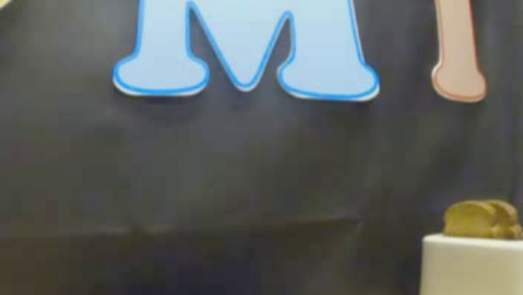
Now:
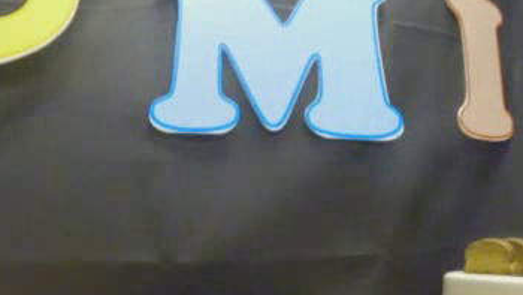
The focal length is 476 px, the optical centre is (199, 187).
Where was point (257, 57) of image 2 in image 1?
[226, 15]
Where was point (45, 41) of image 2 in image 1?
[0, 2]
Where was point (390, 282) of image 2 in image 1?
[368, 246]
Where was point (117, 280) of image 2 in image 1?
[86, 255]
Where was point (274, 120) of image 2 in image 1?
[245, 80]
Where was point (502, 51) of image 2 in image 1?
[475, 13]
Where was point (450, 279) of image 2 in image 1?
[430, 242]
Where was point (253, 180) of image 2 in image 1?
[224, 143]
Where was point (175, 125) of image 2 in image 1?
[141, 87]
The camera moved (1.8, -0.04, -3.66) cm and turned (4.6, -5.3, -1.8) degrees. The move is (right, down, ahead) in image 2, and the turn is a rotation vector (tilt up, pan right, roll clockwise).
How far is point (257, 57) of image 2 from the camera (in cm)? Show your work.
Same point in image 1: (226, 15)
Lens distortion: too large to triangulate
Depth by eye ~ 69.4 cm
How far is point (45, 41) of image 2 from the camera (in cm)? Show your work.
Same point in image 1: (0, 2)
Lens distortion: too large to triangulate
Depth by eye ~ 65.7 cm
